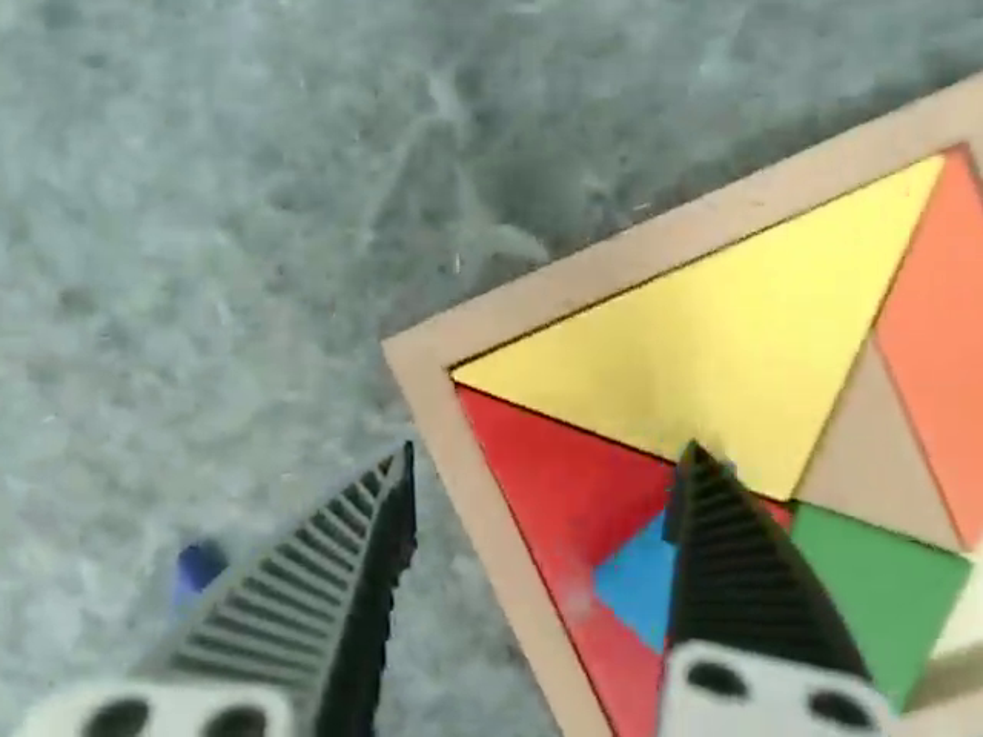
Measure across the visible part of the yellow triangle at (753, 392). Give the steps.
Actual span ~ 4.6 cm
Endpoints: (696, 262), (795, 486)
Apparent span = sqrt((795 - 696)**2 + (486 - 262)**2) = 245 px
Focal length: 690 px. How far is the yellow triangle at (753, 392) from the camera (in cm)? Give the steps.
Distance = focal length * actual span / apparent span = 690 * 4.6 / 245 = 13.0 cm
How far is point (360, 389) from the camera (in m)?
0.145
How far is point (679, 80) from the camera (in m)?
0.130
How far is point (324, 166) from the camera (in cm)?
13.9
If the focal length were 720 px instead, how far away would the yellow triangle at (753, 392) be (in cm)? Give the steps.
Distance = focal length * actual span / apparent span = 720 * 4.6 / 245 = 13.5 cm
